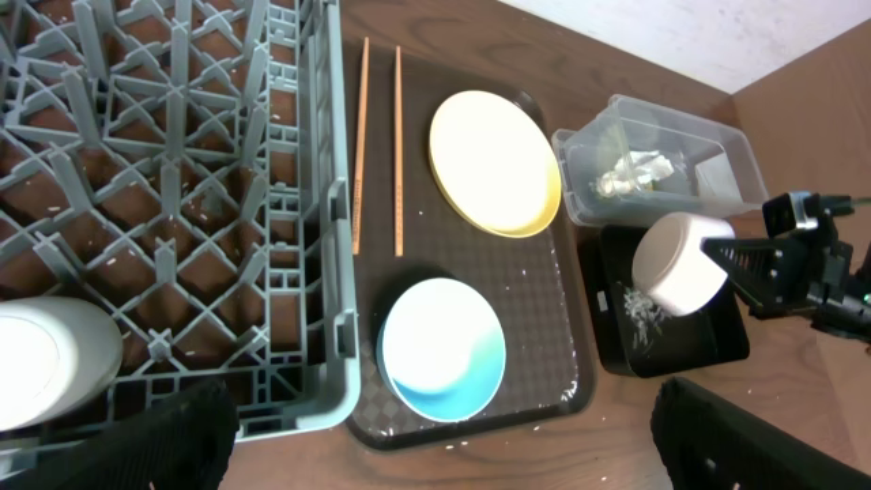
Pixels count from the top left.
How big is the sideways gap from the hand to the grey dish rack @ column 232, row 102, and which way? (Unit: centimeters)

17.8 centimeters left, roughly.

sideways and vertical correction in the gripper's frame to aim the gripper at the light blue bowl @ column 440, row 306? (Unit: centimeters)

Shift 0.1 centimeters right and 16.2 centimeters down.

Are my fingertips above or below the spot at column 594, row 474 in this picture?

The fingertips appear above the spot at column 594, row 474 in the picture.

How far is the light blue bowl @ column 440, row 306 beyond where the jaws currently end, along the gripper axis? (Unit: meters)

0.276 meters in the pointing direction.

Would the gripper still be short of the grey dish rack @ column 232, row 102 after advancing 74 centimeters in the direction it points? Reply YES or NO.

NO

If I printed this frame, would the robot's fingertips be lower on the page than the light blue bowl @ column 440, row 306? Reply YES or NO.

YES.

